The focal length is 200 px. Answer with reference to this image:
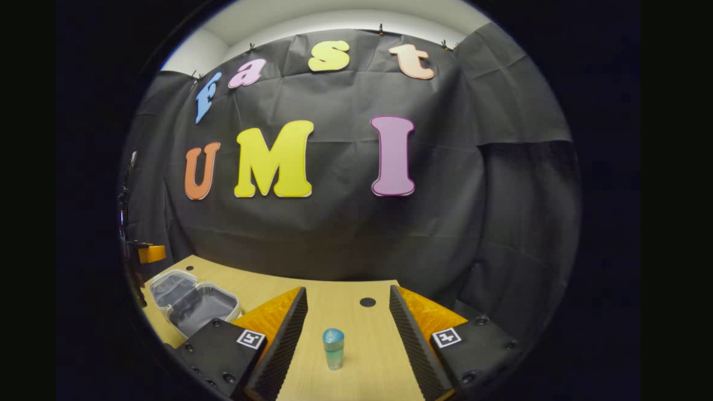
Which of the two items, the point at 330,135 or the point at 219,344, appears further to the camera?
the point at 330,135

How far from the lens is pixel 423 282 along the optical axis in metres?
0.763

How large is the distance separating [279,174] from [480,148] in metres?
0.863

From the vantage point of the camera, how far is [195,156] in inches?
28.38

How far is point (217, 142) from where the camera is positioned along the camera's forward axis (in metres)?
0.716

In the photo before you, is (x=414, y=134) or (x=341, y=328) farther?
(x=414, y=134)

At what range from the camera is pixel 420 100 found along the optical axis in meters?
0.707

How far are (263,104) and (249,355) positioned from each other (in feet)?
3.026

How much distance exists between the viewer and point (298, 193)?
0.719 metres

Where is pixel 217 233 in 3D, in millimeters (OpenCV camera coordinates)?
(-632, 150, 740)

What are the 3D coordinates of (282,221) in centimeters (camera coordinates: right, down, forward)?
(-28.1, 8.7, 72.4)

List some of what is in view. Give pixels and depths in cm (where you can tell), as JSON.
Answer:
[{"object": "small upright bottle", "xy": [333, 348], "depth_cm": 25.8}, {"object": "bare wooden table", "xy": [348, 302]}]

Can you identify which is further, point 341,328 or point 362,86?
point 362,86

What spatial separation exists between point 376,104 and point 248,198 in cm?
66.5

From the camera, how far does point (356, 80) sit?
2.298 ft

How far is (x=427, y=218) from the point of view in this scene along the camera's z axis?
0.747m

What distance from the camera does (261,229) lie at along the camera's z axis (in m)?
0.733

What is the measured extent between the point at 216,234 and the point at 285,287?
0.434 metres
